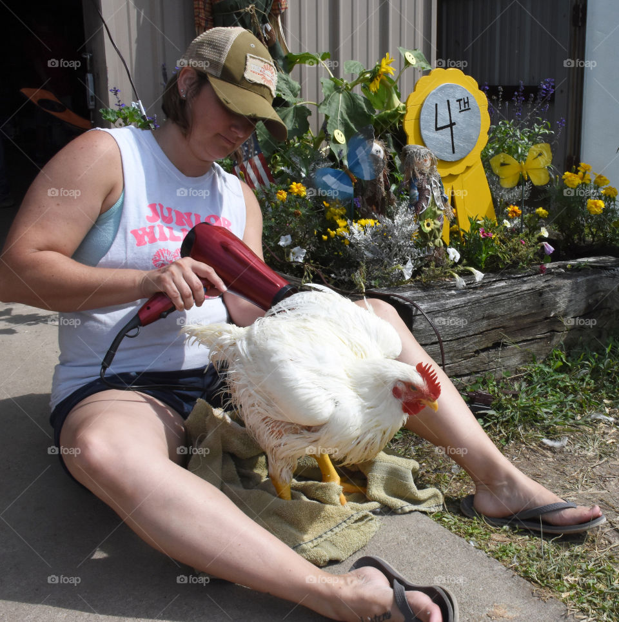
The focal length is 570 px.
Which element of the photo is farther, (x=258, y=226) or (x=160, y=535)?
(x=258, y=226)

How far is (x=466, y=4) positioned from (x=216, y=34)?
4836 millimetres

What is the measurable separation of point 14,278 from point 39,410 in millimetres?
959

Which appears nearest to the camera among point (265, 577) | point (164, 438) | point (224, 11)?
point (265, 577)

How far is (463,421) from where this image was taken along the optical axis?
1.84 m

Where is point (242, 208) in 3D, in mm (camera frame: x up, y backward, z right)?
(385, -2123, -250)

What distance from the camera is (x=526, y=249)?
3.05 meters

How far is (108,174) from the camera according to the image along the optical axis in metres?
1.73

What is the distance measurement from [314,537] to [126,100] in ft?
9.52

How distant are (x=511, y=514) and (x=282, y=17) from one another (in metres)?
3.35

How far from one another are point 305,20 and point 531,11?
254cm

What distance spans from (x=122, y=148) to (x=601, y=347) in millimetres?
2711

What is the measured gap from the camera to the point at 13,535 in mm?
1714

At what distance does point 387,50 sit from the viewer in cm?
431

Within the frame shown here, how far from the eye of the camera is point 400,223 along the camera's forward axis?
2.86 metres

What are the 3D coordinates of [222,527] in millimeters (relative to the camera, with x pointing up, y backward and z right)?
(-515, -1351, -208)

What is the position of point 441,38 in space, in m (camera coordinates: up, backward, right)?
(2.87, -5.97, 1.39)

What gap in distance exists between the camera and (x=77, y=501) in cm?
188

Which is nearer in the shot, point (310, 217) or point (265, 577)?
point (265, 577)

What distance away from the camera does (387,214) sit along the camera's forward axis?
10.5ft

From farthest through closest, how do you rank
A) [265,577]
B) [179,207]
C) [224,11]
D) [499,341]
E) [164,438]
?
[224,11] > [499,341] > [179,207] > [164,438] > [265,577]

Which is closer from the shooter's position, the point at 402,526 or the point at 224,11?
the point at 402,526

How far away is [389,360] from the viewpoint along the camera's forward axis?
5.22 feet
